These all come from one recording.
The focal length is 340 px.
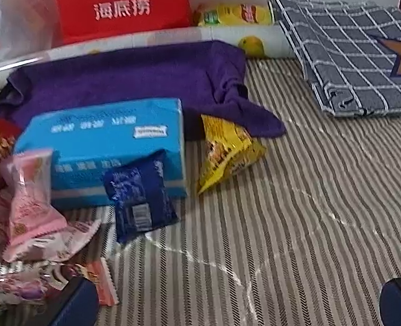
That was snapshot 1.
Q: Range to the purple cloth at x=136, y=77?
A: 481 mm.
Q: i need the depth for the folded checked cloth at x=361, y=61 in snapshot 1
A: 436 mm.
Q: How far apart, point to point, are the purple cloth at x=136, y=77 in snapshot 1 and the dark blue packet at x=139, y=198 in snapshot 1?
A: 283 mm.
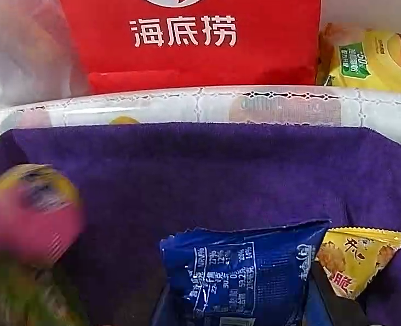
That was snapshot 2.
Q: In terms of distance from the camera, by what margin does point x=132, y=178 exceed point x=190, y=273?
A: 168 mm.
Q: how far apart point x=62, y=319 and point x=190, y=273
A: 115 mm.
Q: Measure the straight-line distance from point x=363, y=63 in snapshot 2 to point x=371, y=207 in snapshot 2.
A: 158 mm.
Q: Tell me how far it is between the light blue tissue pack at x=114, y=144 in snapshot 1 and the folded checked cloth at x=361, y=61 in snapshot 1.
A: 371 mm.
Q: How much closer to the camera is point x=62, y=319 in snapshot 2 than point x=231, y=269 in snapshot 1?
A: 69 mm.
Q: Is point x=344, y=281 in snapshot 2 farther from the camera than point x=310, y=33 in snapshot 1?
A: Nope.
